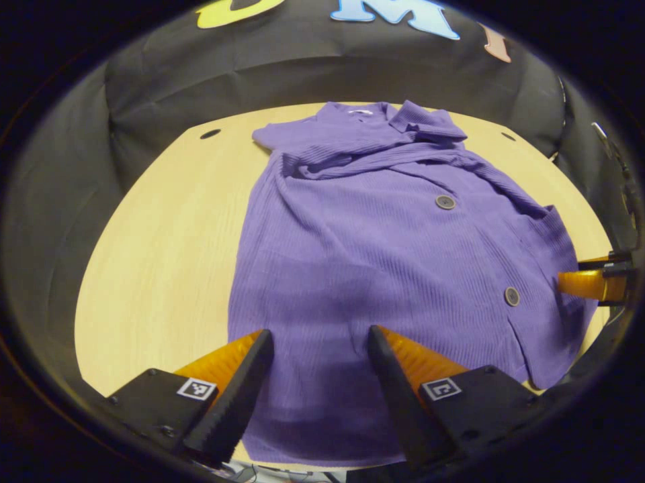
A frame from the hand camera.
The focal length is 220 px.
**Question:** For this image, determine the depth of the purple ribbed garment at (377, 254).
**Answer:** 6.7 inches.

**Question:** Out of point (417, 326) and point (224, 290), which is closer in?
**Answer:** Point (417, 326).

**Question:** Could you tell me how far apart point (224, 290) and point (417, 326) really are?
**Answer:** 6.3 inches.

